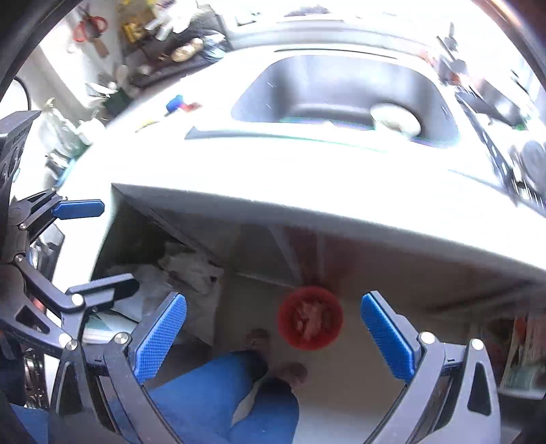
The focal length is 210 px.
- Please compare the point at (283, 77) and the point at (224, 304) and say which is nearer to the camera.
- Closer: the point at (283, 77)
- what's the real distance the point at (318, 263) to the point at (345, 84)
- Roughly 477 mm.
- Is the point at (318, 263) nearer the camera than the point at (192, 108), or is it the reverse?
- The point at (192, 108), I think.
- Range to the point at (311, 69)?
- Roughly 398 mm from the viewpoint.
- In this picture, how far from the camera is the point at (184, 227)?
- Depth: 518 mm.
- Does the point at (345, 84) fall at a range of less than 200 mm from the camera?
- No
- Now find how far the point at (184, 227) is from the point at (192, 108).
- Around 311 mm.
